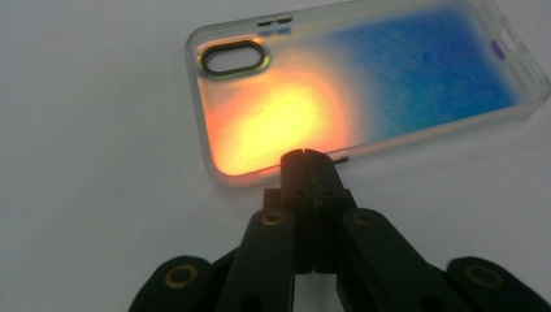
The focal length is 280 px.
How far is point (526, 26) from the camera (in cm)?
14.0
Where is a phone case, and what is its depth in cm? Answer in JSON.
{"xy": [364, 85], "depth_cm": 11.3}
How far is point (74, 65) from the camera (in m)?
0.134
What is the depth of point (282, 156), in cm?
9.3
